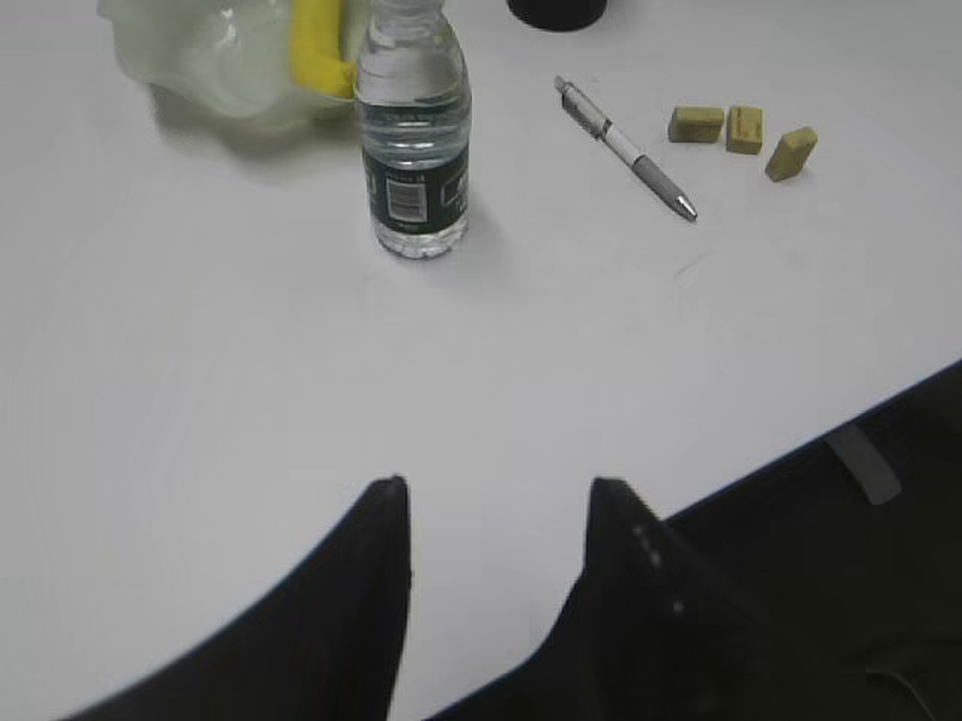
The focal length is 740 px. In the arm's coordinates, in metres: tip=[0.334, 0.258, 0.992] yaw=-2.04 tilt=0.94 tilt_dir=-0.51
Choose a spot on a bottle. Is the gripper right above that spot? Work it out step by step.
Bottle: pixel (412, 90)
Spot straight below the gripper: (457, 711)
Error right in the picture ≈ -0.030 m
Error up in the picture ≈ 0.244 m
Picture right, in the arm's axes = (cos(yaw), sin(yaw)) = (cos(-2.04), sin(-2.04)) = (-0.452, -0.892)
Picture up, in the arm's axes = (-sin(yaw), cos(yaw)) = (0.892, -0.452)
Move = error right × picture right + error up × picture up = -0.030 × (-0.452, -0.892) + 0.244 × (0.892, -0.452) = (0.231, -0.084) m
Goal = tip + move = (0.334, 0.258) + (0.231, -0.084) = (0.565, 0.174) m
Length of the move = √(0.231² + (-0.084)²) = 0.246 m
Lined up (within 0.02 m)? 0.246 ≥ 0.02, so no
